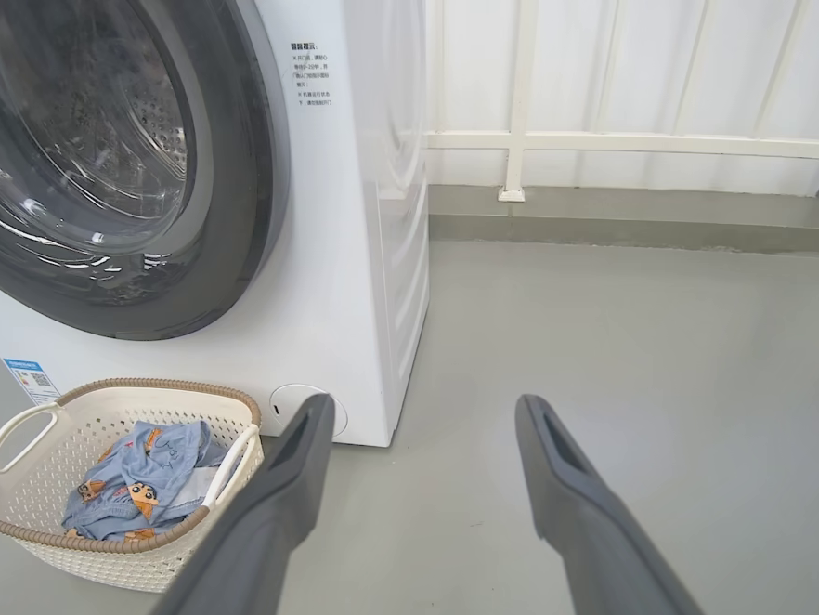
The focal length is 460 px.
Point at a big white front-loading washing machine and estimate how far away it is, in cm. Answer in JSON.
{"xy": [148, 154], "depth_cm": 47.3}
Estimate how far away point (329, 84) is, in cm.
36.0
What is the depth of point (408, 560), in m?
0.51
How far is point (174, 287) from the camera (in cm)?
47.1
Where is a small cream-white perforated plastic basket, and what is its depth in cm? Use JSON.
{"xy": [20, 493], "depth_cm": 50.8}
